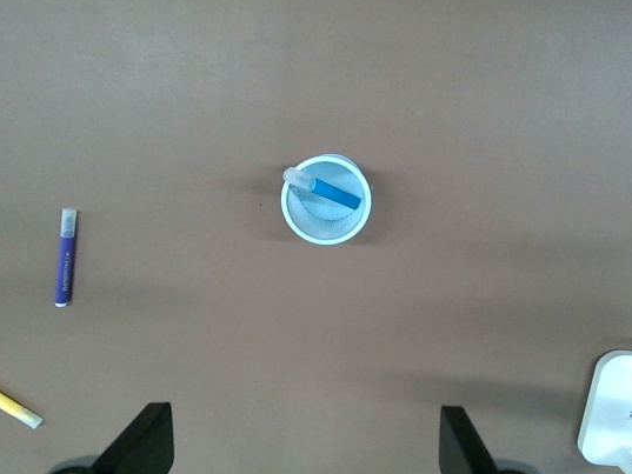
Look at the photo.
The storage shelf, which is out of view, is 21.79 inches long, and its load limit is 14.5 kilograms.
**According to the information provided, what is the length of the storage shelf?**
21.79 inches

**how far away is the cup located at (328, 220) from the camera in this shot
[cm]**
About 55.4 cm.

**How far apart are pixel (253, 227) and the cup located at (328, 220) in real space, point to point, in cm?**
About 9.5 cm.

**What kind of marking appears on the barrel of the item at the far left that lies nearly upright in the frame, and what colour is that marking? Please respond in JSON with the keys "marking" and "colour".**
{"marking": "lettering", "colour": "white"}

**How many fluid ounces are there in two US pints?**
32 fluid ounces

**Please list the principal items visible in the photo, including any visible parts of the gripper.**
Three markers, a cup, a white object, gripper fingers

**Length of the straight line joining the marker located at (326, 189) and pixel (230, 132), in cm?**
About 14.7 cm.

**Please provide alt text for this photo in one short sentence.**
An overhead view shows a cup and several markers on a plain grey-brown surface.

**Looking at this photo, is pixel (253, 227) or the marker located at (326, 189) farther from where the picture was taken?**
Pixel (253, 227).

